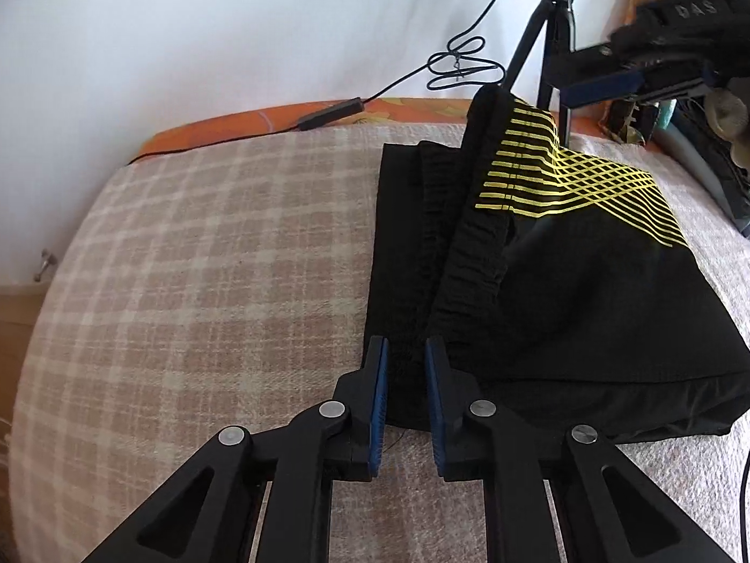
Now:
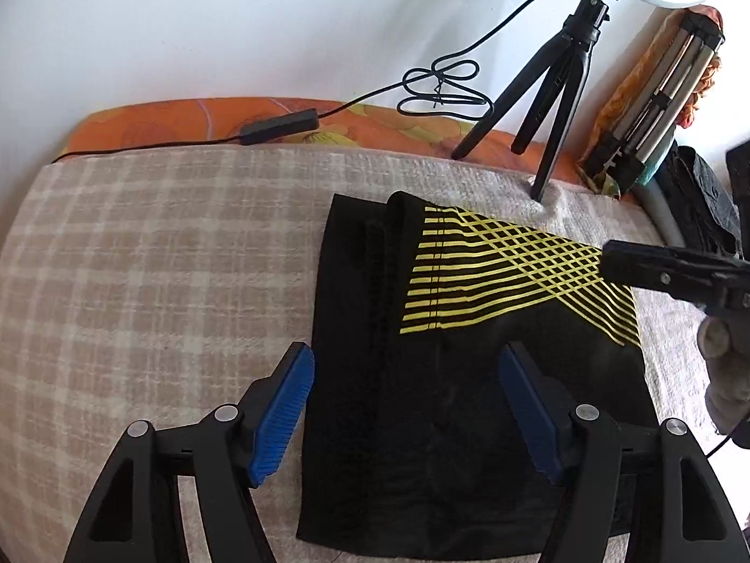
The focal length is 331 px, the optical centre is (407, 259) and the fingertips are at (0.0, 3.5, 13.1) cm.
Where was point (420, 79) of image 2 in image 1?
[440, 59]
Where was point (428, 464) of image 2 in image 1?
[488, 336]
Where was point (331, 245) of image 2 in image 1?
[389, 176]
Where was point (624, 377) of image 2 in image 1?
[679, 277]
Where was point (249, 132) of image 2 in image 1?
[306, 120]
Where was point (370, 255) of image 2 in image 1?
[428, 184]
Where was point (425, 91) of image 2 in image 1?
[446, 69]
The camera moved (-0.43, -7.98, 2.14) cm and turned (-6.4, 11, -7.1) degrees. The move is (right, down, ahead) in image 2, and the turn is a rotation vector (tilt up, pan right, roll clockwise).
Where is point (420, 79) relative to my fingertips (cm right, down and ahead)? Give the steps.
Match in image 1: (440, 59)
Lens distortion: too large to triangulate
Depth ≈ 24.7 cm
Right of the camera ≈ 1.1 cm
Down from the camera ≈ -15.1 cm
Offset = (right, down, depth) − fingertips = (1.1, -15.1, 24.7) − (0.0, 3.5, 13.1) = (1.1, -18.6, 11.6) cm
Between the fingers? no
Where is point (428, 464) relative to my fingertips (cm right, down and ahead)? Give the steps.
Match in image 1: (488, 336)
Lens distortion: too large to triangulate
Depth ≈ 14.1 cm
Right of the camera ≈ 1.1 cm
Down from the camera ≈ 10.2 cm
Offset = (right, down, depth) − fingertips = (1.1, 10.2, 14.1) − (0.0, 3.5, 13.1) = (1.1, 6.7, 1.0) cm
Between the fingers? no
